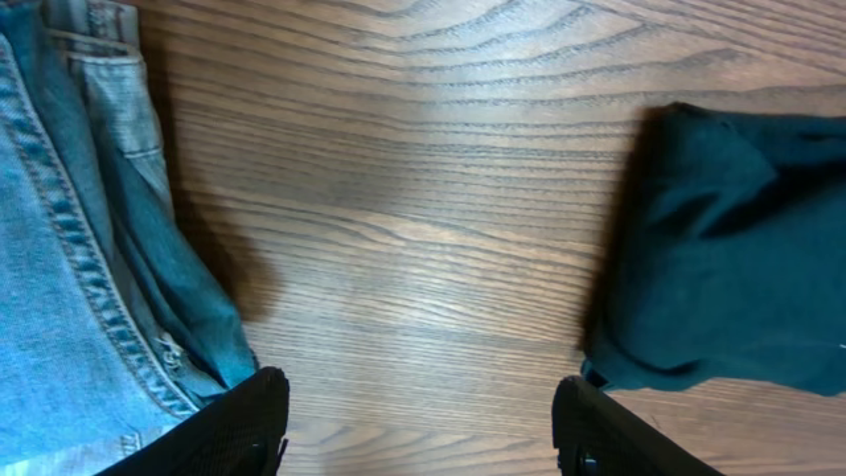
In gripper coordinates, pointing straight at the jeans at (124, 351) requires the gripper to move down.
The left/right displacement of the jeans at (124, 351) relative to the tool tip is 12.4 cm to the left.
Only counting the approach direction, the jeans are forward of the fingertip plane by 6.8 cm.
